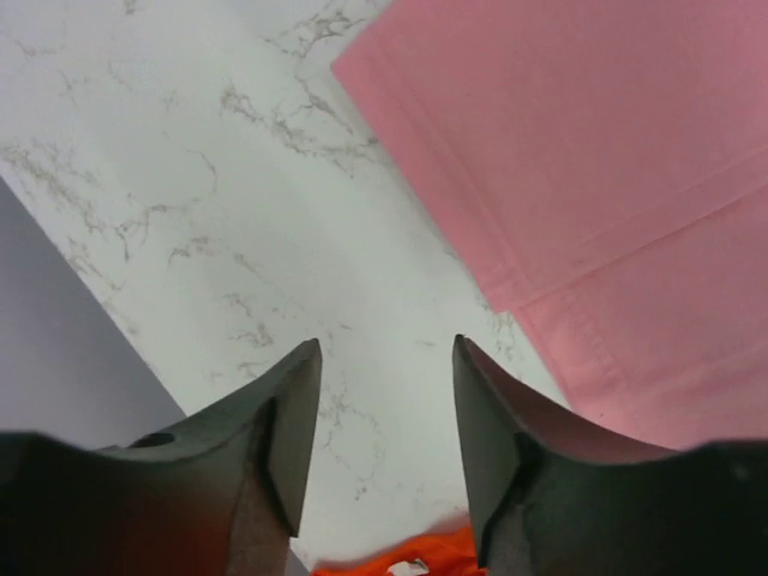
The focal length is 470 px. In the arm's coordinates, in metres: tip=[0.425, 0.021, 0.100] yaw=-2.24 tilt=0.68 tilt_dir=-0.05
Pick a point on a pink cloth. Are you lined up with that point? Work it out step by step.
Pink cloth: at (600, 180)
Spot straight below the gripper: (462, 276)
Error right in the picture ≈ 0.054 m
Error up in the picture ≈ 0.046 m
Picture right, in the arm's axes = (cos(yaw), sin(yaw)) = (cos(-2.24), sin(-2.24)) = (-0.620, -0.784)
Picture up, in the arm's axes = (-sin(yaw), cos(yaw)) = (0.784, -0.620)
Move = error right × picture right + error up × picture up = 0.054 × (-0.620, -0.784) + 0.046 × (0.784, -0.620) = (0.003, -0.071) m
Target = tip + move = (0.425, 0.021) + (0.003, -0.071) = (0.428, -0.050) m
Length of the move = √(0.003² + (-0.071)²) = 0.071 m
Lined up (within 0.02 m)? 0.071 ≥ 0.02, so no
